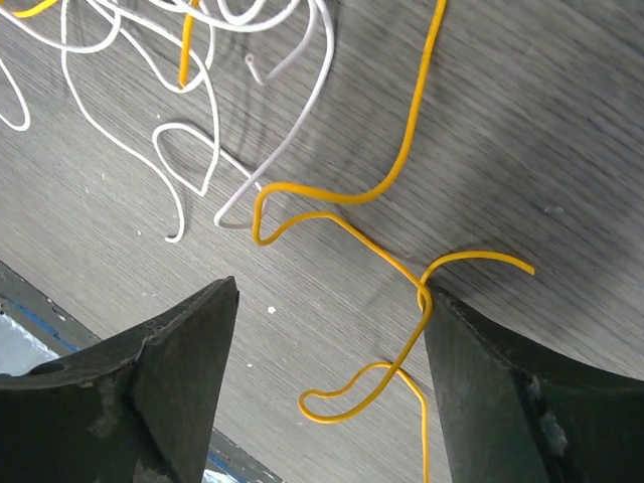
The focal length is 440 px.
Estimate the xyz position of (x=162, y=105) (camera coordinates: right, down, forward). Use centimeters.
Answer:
(-5.9, -5.0, 16.2)

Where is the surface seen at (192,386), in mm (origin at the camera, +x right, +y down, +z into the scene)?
(-32, 36, 108)

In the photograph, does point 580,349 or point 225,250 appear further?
point 225,250

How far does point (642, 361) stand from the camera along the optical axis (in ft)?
0.41

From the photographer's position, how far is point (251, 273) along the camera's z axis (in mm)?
196

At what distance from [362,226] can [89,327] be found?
294 millimetres

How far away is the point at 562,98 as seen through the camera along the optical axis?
0.10 m

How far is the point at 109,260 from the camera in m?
0.26

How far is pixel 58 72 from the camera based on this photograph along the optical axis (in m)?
0.18

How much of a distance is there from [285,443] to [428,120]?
0.25 metres

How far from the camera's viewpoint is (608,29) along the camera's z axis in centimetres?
8.5

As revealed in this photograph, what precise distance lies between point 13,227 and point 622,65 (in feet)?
1.16

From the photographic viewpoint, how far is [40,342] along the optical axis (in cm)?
43.8

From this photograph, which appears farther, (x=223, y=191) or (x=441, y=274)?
(x=223, y=191)

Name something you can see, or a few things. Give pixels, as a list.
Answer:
- yellow-orange strand [390, 181]

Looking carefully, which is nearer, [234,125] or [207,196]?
[234,125]

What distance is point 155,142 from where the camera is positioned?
17.3 cm
